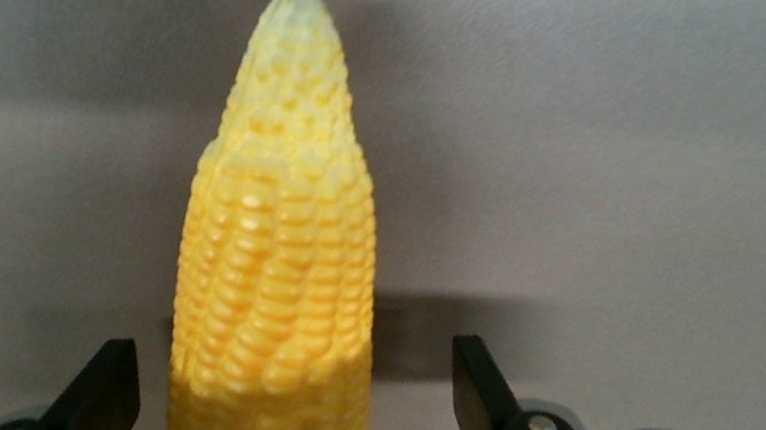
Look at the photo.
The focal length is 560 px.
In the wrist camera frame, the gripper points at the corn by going up.
